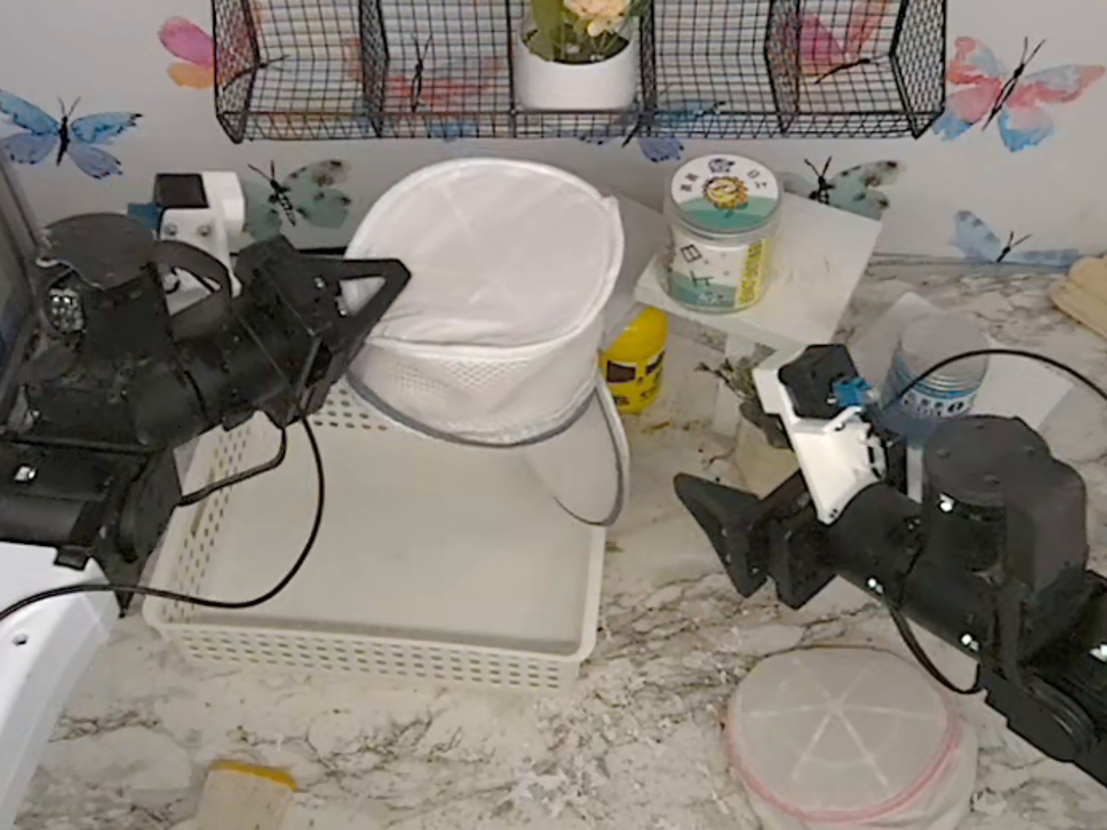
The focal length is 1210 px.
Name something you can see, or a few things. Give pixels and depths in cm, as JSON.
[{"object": "white mesh laundry bag", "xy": [862, 761], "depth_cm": 84.7}, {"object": "white flower pot", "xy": [606, 82], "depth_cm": 92.9}]
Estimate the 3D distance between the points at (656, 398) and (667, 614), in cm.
20.2
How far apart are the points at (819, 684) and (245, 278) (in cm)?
52.5
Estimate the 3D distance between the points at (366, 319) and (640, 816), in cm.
44.7
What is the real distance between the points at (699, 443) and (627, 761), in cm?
29.7
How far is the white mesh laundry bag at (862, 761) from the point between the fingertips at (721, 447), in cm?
27.4
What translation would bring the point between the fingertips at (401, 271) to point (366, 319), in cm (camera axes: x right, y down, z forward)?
-1.4, 3.1, -4.6
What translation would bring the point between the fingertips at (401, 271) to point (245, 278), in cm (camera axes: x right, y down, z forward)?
-7.2, 1.1, -7.6
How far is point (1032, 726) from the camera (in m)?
0.556
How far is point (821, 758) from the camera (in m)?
0.856
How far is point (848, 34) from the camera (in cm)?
101.9
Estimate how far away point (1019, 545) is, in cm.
54.5
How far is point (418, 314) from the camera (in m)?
0.701
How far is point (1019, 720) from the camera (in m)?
0.563
